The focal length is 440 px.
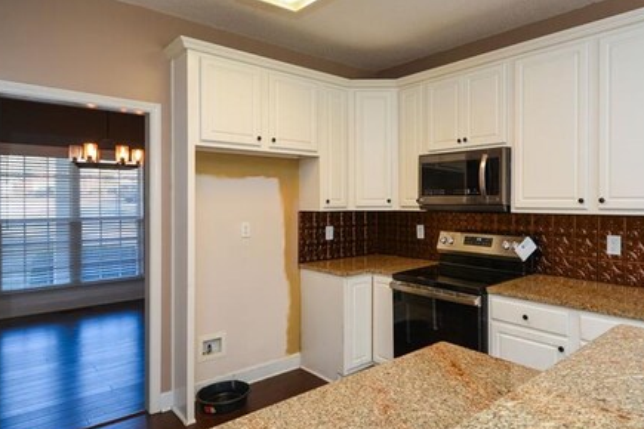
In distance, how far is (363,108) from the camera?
3.60 metres

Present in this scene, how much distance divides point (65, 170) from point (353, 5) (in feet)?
17.6

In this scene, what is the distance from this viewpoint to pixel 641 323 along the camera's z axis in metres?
1.87

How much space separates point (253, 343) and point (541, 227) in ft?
7.61

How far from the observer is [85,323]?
5.83 m

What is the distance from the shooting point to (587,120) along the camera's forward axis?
7.66ft

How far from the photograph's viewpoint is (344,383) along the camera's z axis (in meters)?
1.17

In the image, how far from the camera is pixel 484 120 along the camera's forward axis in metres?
2.88

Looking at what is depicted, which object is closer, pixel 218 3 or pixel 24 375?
pixel 218 3

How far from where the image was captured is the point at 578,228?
266 cm

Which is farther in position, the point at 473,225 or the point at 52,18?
the point at 473,225

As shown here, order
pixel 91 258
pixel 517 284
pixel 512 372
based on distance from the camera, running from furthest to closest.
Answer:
pixel 91 258 > pixel 517 284 > pixel 512 372

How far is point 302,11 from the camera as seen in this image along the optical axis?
225 cm

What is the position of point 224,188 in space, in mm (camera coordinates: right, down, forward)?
(-700, -192, 3409)

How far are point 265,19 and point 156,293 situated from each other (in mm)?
1990

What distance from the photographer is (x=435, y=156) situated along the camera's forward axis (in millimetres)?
3167

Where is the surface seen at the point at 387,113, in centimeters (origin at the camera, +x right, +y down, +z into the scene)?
(54, -83, 358)

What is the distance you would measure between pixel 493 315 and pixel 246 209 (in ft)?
6.49

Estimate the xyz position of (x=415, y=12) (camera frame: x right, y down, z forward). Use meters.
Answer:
(0.63, -1.34, 2.88)

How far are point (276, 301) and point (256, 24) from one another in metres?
2.09

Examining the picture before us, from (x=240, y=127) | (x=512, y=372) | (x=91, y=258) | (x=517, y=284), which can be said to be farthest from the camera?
(x=91, y=258)

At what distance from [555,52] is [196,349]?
3076 millimetres

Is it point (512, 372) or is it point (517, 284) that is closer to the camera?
point (512, 372)
